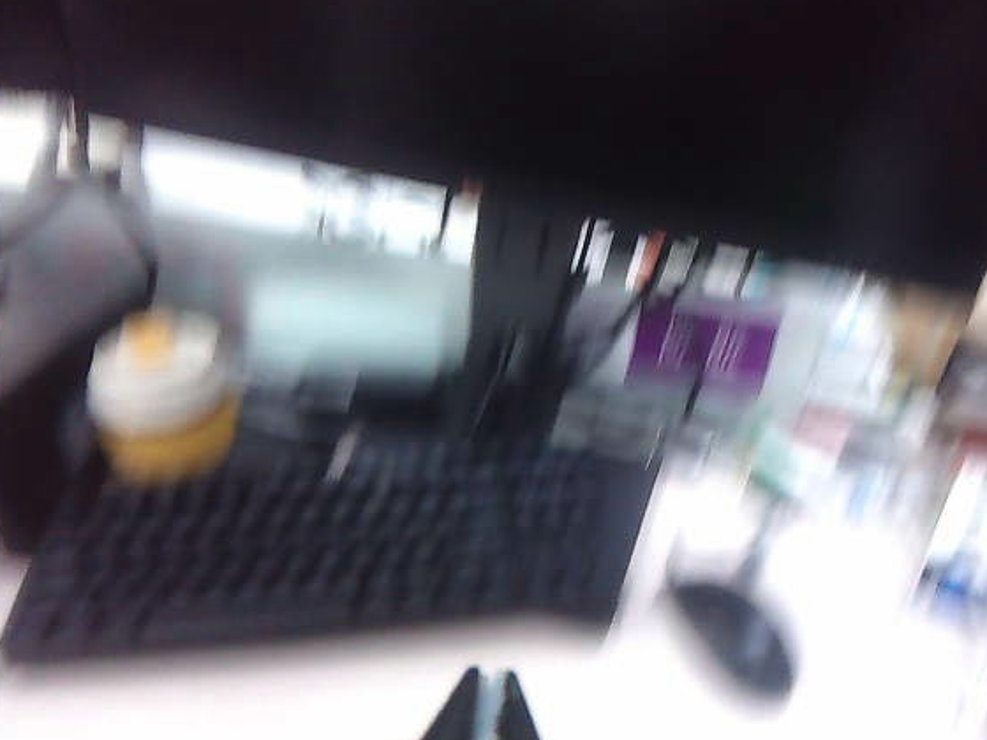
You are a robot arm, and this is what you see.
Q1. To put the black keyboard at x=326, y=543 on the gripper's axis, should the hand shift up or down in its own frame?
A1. down

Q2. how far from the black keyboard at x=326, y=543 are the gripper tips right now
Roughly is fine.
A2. 45 cm

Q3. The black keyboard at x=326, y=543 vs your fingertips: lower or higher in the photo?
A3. higher

